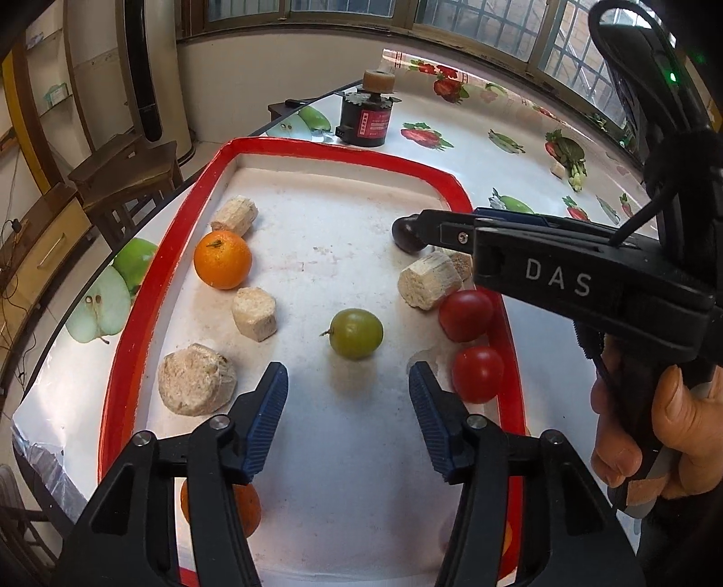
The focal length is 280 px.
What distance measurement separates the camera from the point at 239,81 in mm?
1191

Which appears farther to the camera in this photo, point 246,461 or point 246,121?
point 246,121

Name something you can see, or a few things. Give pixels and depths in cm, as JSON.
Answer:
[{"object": "dark plum", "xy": [405, 235], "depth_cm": 18.5}, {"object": "red label", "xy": [365, 121], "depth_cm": 26.2}, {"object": "green fruit", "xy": [356, 334], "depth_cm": 13.6}, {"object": "red-rimmed white tray", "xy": [180, 235], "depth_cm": 15.0}]

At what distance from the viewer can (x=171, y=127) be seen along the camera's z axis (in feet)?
4.127

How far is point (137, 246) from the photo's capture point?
0.515ft

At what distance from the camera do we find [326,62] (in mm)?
1018

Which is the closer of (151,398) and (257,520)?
(257,520)

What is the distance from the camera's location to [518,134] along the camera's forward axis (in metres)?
0.424

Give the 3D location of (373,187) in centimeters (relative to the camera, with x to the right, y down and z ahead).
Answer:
(2.3, -9.6, 23.3)

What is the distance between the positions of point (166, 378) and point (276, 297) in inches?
3.14

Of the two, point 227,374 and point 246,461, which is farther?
point 227,374

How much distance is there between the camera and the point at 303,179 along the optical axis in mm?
222

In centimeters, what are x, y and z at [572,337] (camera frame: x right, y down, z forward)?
(19.4, 3.6, 18.1)

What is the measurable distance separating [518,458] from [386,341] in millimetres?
103

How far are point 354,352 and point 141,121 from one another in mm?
1891

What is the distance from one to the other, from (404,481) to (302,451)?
0.178ft

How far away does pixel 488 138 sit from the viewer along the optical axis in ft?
1.246

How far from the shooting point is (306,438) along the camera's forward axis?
0.407 feet
